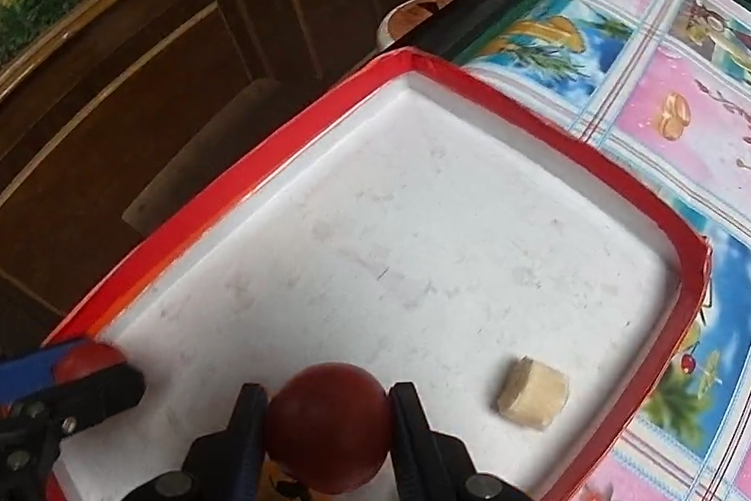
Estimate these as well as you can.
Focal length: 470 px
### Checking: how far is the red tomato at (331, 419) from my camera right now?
Approximately 0.099 meters.

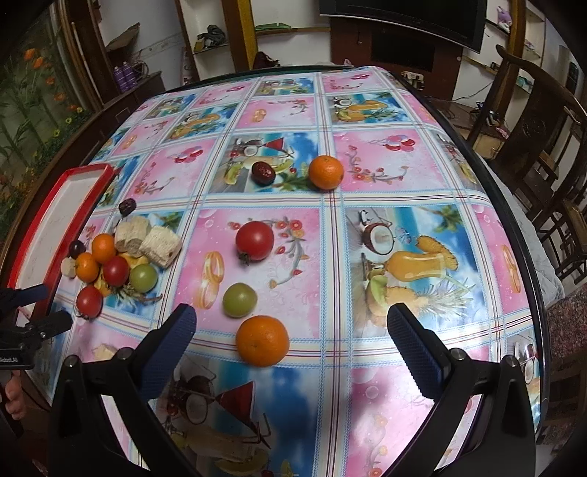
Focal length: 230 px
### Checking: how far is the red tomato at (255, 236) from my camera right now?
Approximately 0.172 meters.

